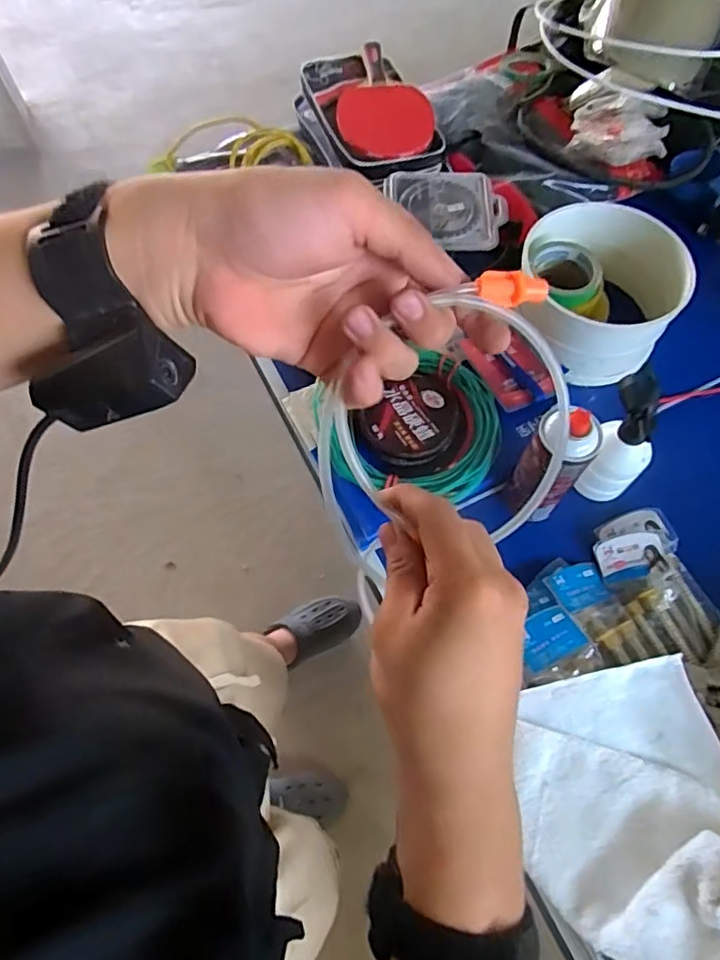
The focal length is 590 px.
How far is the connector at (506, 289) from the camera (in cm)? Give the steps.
Endpoints: (474, 290), (548, 289)
Real span ≈ 3.5 cm
Span in pixels = √((548 − 474)² + (290 − 289)²) = 74 px
Depth = focal length × real span / span in pixels = 590 × 3.5 / 74 = 27.9 cm
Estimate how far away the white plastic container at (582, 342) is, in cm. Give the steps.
Endpoints: (606, 202), (606, 386)
Real span ≈ 24.6 cm
Span in pixels = 386 − 202 = 184 px
Depth = focal length × real span / span in pixels = 590 × 24.6 / 184 = 78.9 cm
